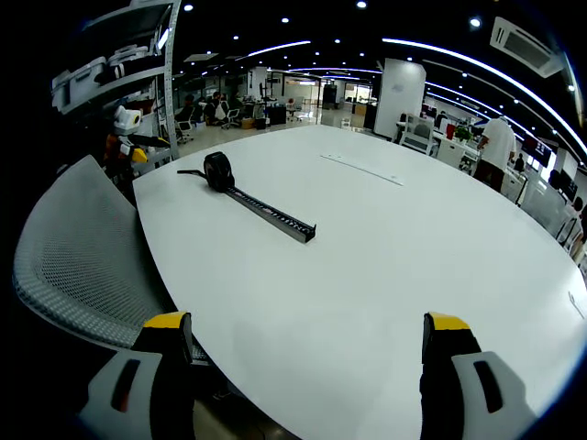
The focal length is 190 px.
depth reading for point [308, 271]	0.3 m
shallower of point [304, 83] and point [195, 100]	point [195, 100]
measured depth of point [338, 71]	5.1 m
point [175, 95] camera distance	4.1 m
point [384, 73]–point [175, 95] distance	6.3 m
point [384, 73] depth from viewpoint	3.9 m
3D dist point [304, 83] to point [338, 71]	1.3 m
